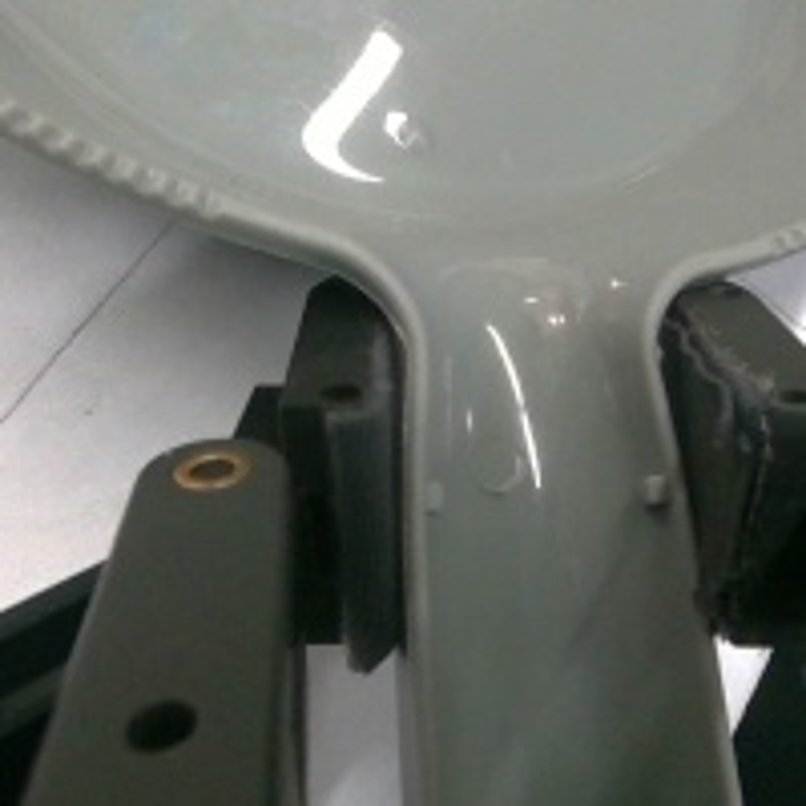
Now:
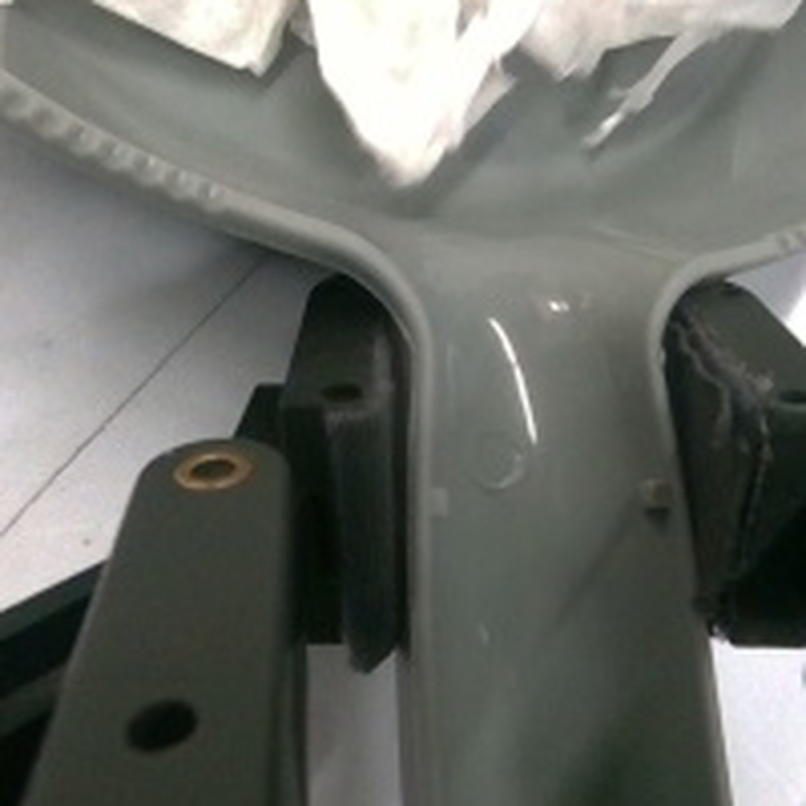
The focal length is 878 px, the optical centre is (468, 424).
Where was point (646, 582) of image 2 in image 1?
moved
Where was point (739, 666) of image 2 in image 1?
hidden
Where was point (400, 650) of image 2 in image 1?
on the gripper
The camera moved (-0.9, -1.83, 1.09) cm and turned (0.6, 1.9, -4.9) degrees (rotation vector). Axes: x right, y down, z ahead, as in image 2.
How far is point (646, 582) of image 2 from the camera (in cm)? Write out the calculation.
In image 1: it moved, so can't triangulate
Depth by eye ≈ 8.7 cm
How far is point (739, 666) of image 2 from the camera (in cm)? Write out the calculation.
In image 1: hidden, so can't triangulate
Depth by eye ≈ 12.6 cm
